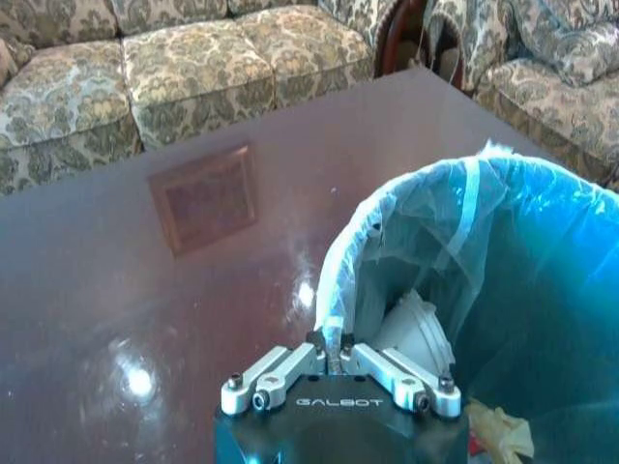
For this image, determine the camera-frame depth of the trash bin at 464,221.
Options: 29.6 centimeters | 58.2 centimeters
29.6 centimeters
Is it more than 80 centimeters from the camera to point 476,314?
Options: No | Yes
No
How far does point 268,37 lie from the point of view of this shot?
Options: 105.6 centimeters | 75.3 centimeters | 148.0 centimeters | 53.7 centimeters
148.0 centimeters
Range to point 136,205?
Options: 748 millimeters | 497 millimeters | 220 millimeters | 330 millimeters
748 millimeters
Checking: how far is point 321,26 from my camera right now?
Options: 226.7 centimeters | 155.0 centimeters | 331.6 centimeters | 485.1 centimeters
155.0 centimeters
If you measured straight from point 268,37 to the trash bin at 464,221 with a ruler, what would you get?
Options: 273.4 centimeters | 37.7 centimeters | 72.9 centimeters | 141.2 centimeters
141.2 centimeters
